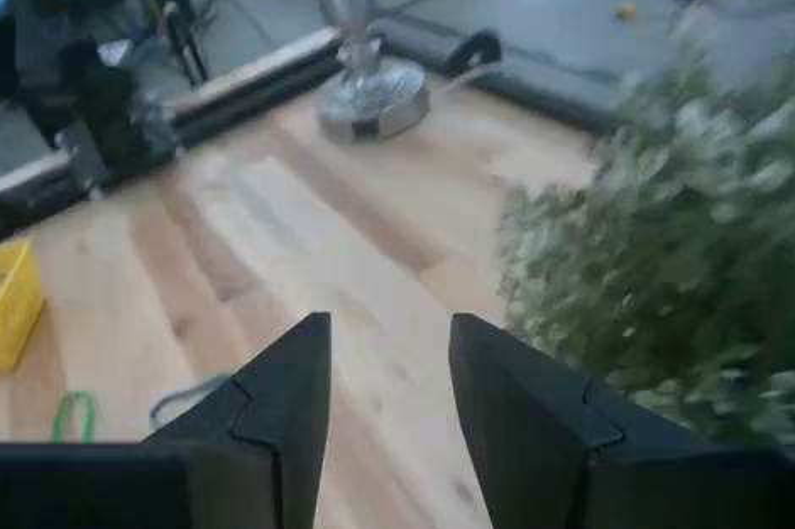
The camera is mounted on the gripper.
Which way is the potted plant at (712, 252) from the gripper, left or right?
right
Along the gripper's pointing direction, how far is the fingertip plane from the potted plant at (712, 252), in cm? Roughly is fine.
3 cm
